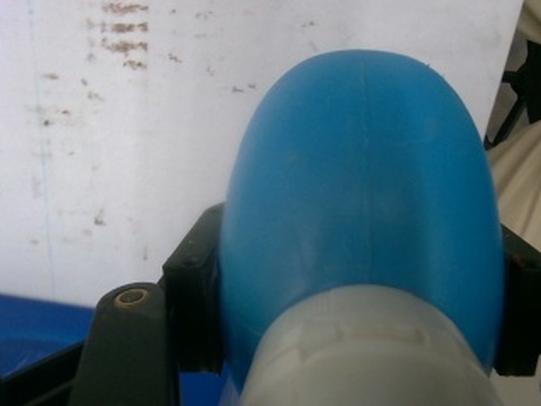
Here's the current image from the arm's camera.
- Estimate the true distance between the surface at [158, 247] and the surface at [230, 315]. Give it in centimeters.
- 22.0 centimeters
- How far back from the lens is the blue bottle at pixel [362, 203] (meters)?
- 0.070 meters
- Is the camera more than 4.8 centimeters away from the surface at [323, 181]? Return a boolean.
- true
